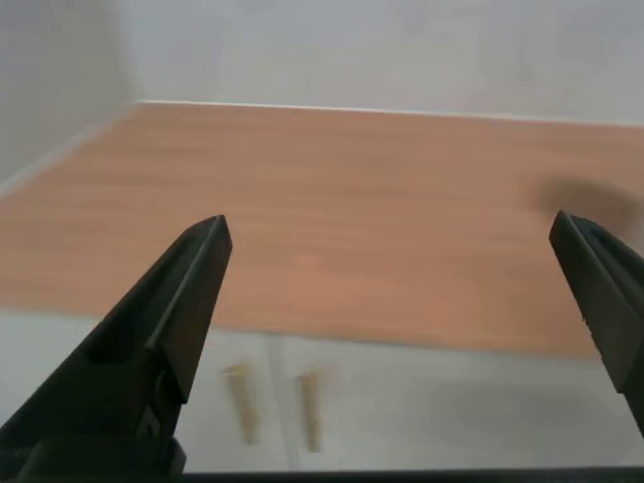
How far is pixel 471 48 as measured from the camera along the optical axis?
784 mm

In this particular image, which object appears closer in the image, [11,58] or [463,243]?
[463,243]

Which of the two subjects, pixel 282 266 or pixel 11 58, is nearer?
pixel 282 266

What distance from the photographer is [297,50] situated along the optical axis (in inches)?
32.95

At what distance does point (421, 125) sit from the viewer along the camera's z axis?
0.815 m

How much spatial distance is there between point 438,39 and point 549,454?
703mm

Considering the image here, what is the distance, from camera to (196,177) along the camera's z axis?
0.669m

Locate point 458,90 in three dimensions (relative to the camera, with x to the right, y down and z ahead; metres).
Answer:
(0.270, -0.298, 0.834)

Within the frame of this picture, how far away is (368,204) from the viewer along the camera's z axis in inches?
23.18

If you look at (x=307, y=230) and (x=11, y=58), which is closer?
(x=307, y=230)

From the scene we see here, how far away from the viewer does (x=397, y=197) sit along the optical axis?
0.599 m

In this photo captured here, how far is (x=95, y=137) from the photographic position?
2.634ft

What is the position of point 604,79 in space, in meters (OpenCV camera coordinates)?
(0.539, -0.309, 0.774)

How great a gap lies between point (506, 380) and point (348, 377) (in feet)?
0.546

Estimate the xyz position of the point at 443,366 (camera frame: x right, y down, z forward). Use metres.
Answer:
(0.124, 0.128, 0.428)

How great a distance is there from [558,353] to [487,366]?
0.071m

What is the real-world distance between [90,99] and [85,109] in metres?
0.022

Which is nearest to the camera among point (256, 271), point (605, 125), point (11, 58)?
point (256, 271)

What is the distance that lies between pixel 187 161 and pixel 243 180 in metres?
0.121

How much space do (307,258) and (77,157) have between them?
476 millimetres

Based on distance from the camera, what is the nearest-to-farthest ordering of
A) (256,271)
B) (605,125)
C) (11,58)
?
(256,271), (11,58), (605,125)

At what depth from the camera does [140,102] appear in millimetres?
946

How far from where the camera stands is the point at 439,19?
76.4 centimetres
